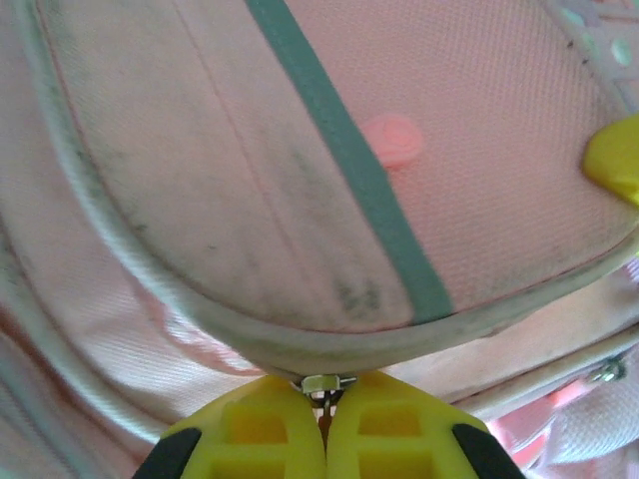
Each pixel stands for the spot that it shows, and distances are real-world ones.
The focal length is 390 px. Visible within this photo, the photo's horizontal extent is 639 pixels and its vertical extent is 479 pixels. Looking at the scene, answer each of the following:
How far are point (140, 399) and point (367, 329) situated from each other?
2.60 inches

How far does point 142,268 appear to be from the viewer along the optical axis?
74mm

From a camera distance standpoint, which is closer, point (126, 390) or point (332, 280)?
point (332, 280)

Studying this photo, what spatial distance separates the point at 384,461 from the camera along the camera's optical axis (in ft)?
0.19

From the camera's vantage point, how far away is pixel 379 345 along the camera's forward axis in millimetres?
74

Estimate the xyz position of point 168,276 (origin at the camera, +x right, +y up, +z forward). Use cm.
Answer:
(-2.8, -0.7, 7.3)

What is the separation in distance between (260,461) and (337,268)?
0.04 metres

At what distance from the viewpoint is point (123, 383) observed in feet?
0.33

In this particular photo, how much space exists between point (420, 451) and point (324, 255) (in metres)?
0.04

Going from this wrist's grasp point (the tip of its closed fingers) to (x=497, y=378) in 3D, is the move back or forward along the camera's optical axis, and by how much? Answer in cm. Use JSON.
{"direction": "forward", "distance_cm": 2.6}

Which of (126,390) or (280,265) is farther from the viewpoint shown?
(126,390)

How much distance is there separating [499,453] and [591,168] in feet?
0.27

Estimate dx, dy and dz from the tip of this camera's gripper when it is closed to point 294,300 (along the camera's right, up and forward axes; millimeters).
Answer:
(-6, 23, -19)

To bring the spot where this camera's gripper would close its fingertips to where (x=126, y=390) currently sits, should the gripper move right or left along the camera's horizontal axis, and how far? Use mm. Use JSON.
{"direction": "left", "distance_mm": 51}

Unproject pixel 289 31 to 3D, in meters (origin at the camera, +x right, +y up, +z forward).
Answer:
(-0.008, 0.054, 0.102)

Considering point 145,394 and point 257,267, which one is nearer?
point 257,267

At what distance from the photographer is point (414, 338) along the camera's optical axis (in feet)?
0.25

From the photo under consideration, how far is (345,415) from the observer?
2.66 inches

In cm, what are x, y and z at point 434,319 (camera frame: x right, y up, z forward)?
(2.3, -1.6, 7.8)

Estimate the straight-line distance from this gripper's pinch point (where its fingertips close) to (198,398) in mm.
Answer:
33

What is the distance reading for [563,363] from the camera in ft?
0.41

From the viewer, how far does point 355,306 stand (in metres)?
0.08

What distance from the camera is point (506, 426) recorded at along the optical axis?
0.14m

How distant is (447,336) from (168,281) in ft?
0.18
